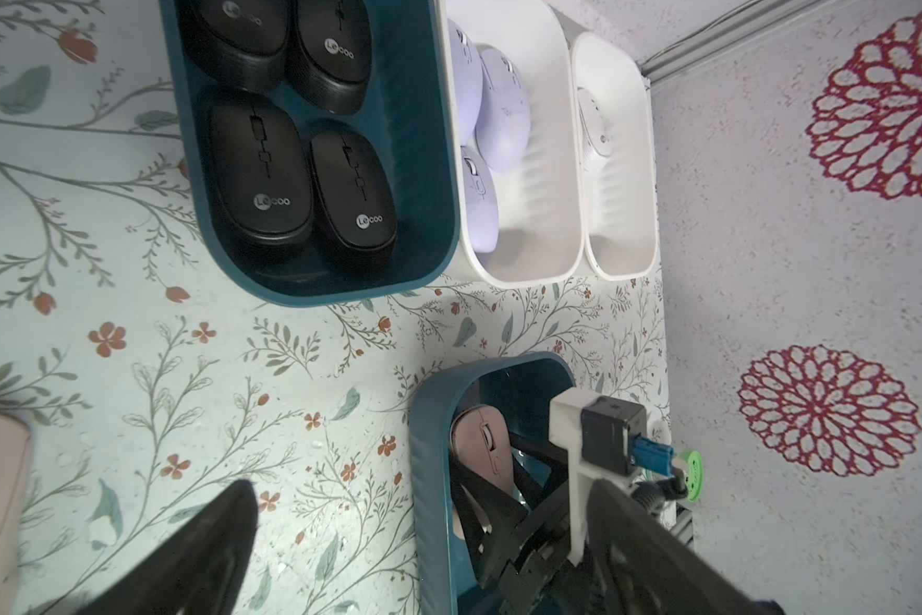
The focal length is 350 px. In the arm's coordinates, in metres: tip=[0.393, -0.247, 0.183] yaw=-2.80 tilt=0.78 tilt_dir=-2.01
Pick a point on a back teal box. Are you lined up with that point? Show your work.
Back teal box: at (423, 151)
Spot straight below the gripper: (280, 391)
Error right in the image ~ 0.089 m
Error up in the image ~ 0.165 m
Image right, in the arm's axes = (cos(yaw), sin(yaw)) = (cos(-2.80), sin(-2.80)) = (-0.942, -0.335)
Image up, in the arm's axes = (-sin(yaw), cos(yaw)) = (0.335, -0.942)
Move = error right * image right + error up * image up = 0.089 * (-0.942, -0.335) + 0.165 * (0.335, -0.942) = (-0.029, -0.185) m
Goal = tip + move = (0.393, -0.247) + (-0.029, -0.185) = (0.364, -0.432) m
Length of the move = sqrt((-0.029)**2 + (-0.185)**2) = 0.187 m
Lined up (within 0.02 m)? 0.187 >= 0.02, so no
